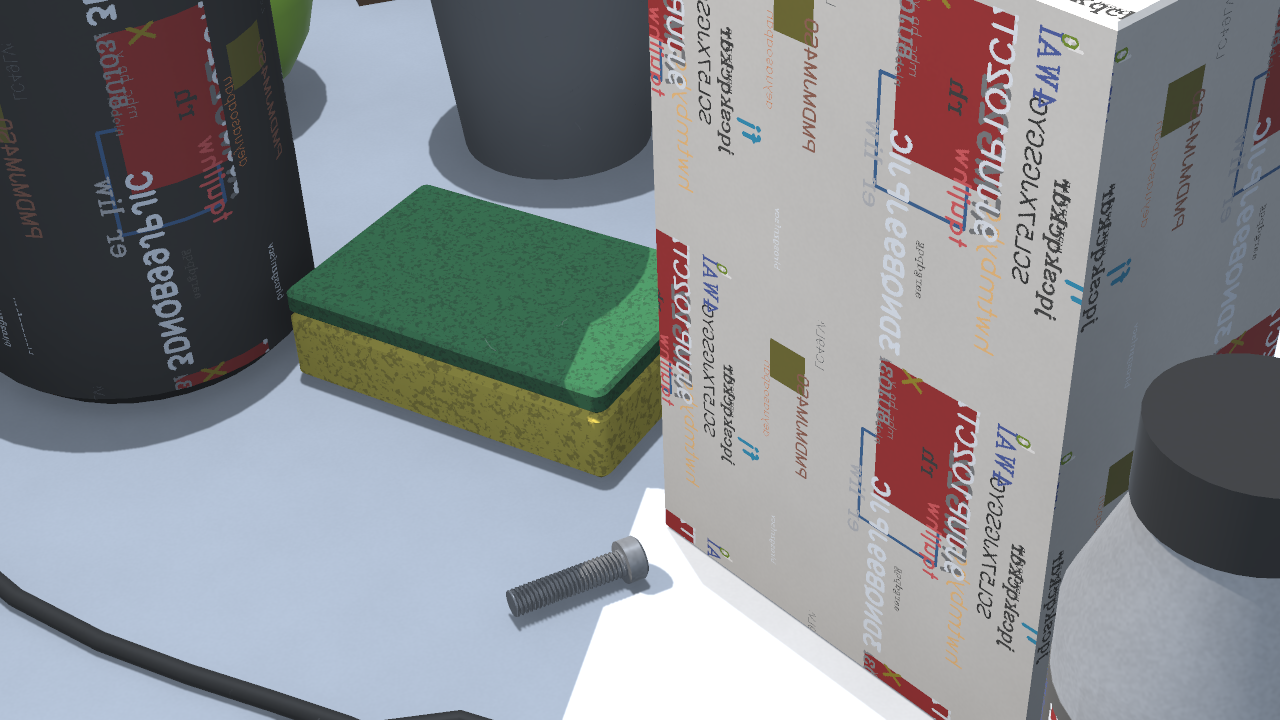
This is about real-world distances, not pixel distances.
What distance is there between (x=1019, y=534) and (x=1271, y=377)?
70mm

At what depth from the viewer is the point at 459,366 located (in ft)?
1.324

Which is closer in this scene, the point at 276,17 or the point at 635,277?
the point at 635,277

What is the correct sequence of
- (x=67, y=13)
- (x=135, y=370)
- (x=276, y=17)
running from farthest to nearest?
(x=276, y=17) → (x=135, y=370) → (x=67, y=13)

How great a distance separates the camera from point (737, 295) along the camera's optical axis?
1.089ft

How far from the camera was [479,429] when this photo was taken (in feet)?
1.351

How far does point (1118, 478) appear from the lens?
0.301 metres

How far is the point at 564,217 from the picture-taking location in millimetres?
492

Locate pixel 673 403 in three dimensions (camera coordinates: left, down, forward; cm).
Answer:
(-0.7, 0.9, 36.5)

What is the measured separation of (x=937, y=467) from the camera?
0.308 meters

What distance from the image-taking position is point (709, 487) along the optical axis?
1.206 ft

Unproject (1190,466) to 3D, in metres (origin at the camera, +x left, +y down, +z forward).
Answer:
(-0.068, 0.013, 0.223)

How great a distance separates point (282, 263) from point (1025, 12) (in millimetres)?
230

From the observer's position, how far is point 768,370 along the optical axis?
334 mm

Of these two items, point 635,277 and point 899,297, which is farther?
point 635,277

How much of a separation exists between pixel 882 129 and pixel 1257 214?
0.064 meters

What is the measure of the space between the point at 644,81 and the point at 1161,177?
25.5 cm
